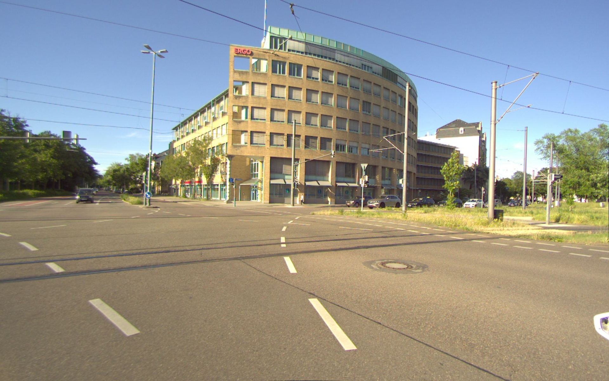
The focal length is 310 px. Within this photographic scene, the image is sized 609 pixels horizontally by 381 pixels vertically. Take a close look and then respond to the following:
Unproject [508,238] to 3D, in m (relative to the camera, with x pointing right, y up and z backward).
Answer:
(7.18, -1.58, -11.13)

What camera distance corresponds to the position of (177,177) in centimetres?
7694

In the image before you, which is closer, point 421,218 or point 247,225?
point 247,225

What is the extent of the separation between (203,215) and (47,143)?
7468 centimetres

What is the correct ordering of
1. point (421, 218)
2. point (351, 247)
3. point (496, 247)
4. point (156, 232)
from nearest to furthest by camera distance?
1. point (351, 247)
2. point (496, 247)
3. point (156, 232)
4. point (421, 218)

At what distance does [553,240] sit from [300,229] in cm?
890

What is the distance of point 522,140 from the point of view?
4363 cm

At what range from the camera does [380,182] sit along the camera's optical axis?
58.1 meters

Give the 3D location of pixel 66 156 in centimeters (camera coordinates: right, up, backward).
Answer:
(-5965, 864, -7742)

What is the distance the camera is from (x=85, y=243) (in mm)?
7714

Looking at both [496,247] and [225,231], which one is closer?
[496,247]

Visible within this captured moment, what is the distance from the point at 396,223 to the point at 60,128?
29384 mm

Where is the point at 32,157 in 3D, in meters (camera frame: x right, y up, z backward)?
(-49.30, 6.10, -56.12)

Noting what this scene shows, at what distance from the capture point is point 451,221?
50.1ft

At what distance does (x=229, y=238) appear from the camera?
30.3 feet

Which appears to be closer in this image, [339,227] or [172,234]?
[172,234]

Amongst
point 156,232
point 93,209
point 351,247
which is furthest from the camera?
point 93,209

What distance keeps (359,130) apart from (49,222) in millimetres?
47292

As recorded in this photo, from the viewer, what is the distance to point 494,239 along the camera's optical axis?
1090cm

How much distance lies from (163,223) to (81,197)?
32.1 meters

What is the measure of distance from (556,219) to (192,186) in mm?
71333

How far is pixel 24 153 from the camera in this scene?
49426 millimetres

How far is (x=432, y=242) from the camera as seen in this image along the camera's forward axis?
389 inches
